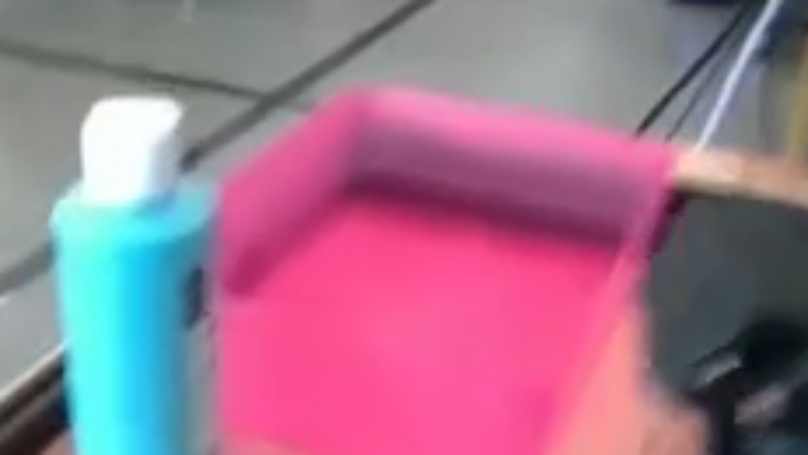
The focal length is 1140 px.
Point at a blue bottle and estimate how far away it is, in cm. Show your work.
Position in the image: (131, 222)
Edges: (66, 341), (216, 339)
Size in pixels = √((216 − 66)² + (341 − 339)²) = 150 px
True size ≈ 4.7 cm
Depth = focal length × true size / size in pixels = 1140 × 4.7 / 150 = 35.7 cm
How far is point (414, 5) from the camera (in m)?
3.857
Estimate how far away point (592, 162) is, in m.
0.595
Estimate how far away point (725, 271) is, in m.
0.249
